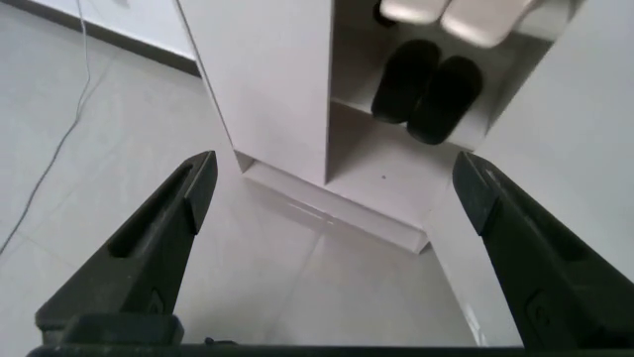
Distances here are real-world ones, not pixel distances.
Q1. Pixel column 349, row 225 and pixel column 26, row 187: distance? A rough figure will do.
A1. 1041 millimetres

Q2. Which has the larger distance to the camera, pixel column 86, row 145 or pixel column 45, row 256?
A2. Pixel column 86, row 145

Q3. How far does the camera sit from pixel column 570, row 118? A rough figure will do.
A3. 365 millimetres

